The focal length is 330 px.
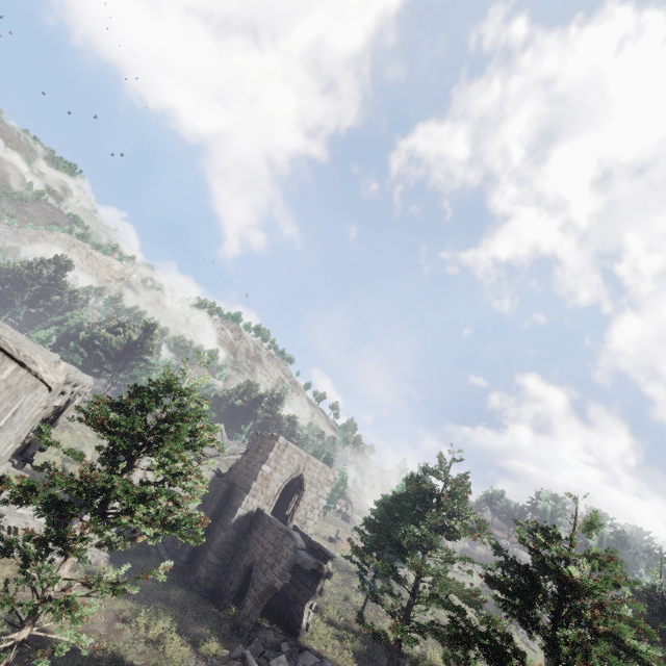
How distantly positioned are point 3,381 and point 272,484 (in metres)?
18.2

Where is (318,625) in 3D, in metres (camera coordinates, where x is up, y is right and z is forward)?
(-16.55, -0.79, 18.81)

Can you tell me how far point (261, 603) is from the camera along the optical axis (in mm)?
16594

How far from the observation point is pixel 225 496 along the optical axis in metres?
23.6

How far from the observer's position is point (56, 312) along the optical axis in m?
65.3

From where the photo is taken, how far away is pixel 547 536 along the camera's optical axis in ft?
30.3

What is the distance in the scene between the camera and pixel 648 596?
17.2m

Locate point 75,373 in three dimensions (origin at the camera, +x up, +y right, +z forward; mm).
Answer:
(-1134, -7287, 9422)

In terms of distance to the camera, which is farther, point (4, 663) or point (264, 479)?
point (264, 479)

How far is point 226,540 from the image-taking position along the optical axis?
20781 millimetres

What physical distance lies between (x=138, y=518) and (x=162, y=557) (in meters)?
16.6

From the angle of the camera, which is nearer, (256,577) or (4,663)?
(4,663)

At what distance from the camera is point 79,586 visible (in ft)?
51.2

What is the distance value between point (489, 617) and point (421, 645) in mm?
21327

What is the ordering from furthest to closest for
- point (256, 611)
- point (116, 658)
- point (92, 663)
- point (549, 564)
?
point (256, 611) > point (116, 658) > point (92, 663) > point (549, 564)

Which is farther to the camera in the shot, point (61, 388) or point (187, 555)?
point (187, 555)

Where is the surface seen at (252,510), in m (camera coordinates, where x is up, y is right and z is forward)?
(-11.67, -5.31, 21.91)

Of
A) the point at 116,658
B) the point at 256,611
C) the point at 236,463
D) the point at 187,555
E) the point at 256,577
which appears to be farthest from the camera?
the point at 236,463

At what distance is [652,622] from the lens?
14.2 m

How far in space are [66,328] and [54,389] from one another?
61.3 metres

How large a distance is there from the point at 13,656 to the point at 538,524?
1460cm

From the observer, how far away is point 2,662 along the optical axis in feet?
27.7

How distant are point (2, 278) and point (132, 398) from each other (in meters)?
66.3
